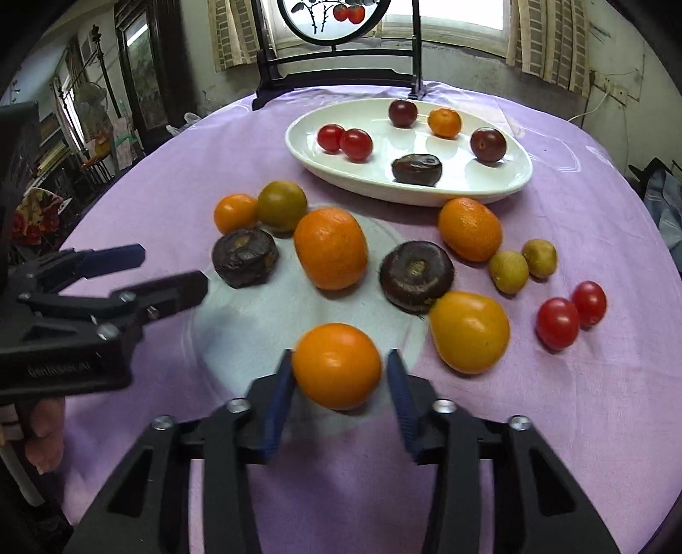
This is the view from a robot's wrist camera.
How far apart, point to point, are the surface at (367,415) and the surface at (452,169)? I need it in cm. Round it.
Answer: roughly 23 cm
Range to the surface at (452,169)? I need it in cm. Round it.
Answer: Around 22 cm.
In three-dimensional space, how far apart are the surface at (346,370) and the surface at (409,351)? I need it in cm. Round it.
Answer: I get 5 cm.
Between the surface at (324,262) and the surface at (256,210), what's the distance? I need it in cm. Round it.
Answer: About 9 cm apart.
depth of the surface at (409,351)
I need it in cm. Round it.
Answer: Around 13 cm.
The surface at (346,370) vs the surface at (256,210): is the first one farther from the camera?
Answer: no
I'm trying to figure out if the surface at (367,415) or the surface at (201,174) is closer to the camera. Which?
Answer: The surface at (367,415) is closer.
